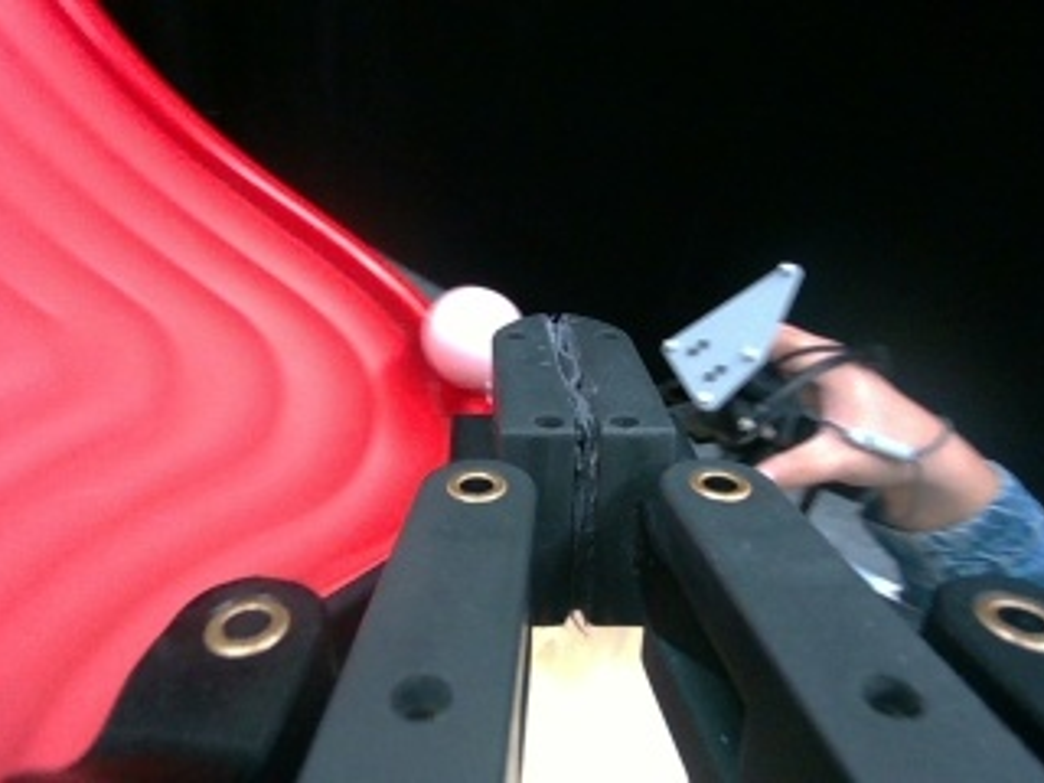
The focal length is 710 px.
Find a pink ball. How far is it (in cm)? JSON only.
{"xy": [471, 334], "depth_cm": 21.1}
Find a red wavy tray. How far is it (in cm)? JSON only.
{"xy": [53, 409], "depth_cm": 16.8}
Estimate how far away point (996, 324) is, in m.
0.826
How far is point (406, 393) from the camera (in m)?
0.228
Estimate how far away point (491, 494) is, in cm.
7.6
